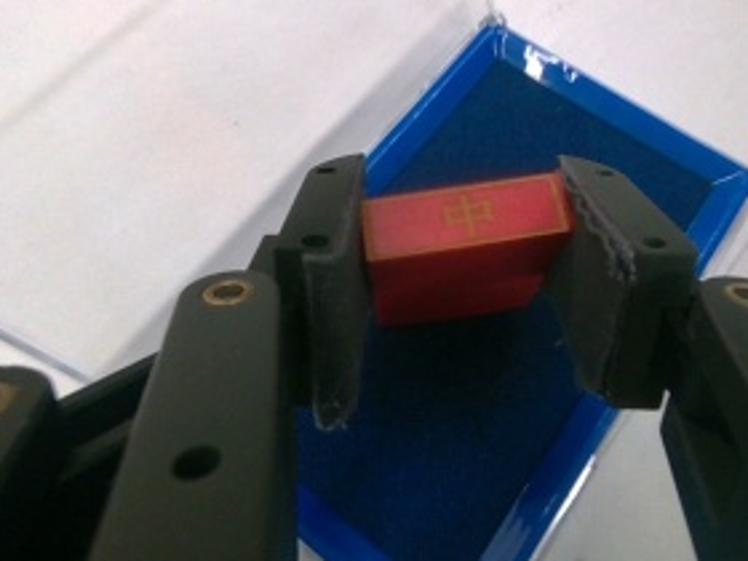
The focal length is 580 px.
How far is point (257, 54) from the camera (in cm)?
17.8
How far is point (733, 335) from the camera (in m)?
0.069
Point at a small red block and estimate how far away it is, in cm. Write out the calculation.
Pixel: (460, 239)
Edges: (369, 264), (570, 234)
Apparent size = √((570 − 369)² + (264 − 234)²) = 203 px
True size ≈ 3.5 cm
Depth = focal length × true size ÷ apparent size = 580 × 3.5 ÷ 203 = 10.0 cm
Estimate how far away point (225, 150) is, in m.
0.166
